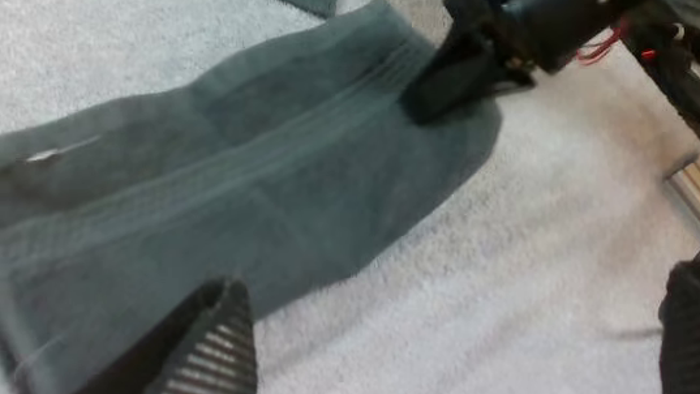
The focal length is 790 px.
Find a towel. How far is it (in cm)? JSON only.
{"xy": [271, 175], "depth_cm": 43.6}
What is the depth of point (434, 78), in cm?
46.9
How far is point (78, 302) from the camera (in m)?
0.36
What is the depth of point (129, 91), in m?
0.43
